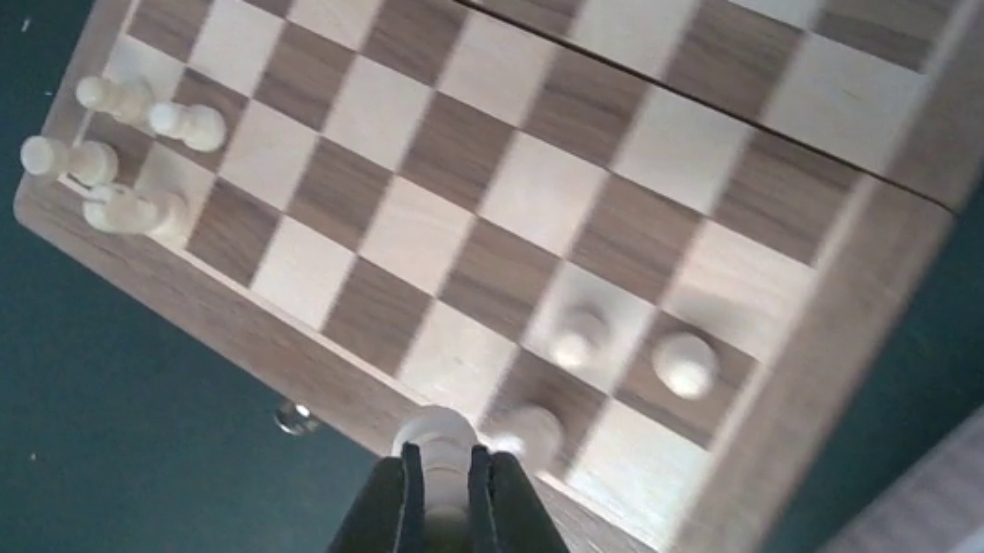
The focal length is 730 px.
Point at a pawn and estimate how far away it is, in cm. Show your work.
Location: (196, 125)
Opposite edges: (149, 111), (225, 136)
Span in pixels = √((225 − 149)² + (136 − 111)²) = 80 px
Physical span ≈ 2.8 cm
Depth = focal length × physical span ÷ span in pixels = 730 × 2.8 ÷ 80 = 25.5 cm
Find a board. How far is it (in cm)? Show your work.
Location: (437, 177)
Opposite edges: (63, 82), (826, 431)
Span in pixels = √((826 − 63)² + (431 − 82)²) = 839 px
Physical span ≈ 28.6 cm
Depth = focal length × physical span ÷ span in pixels = 730 × 28.6 ÷ 839 = 24.9 cm
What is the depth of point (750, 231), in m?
0.204
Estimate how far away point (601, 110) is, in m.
0.218
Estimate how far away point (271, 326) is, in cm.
25.1
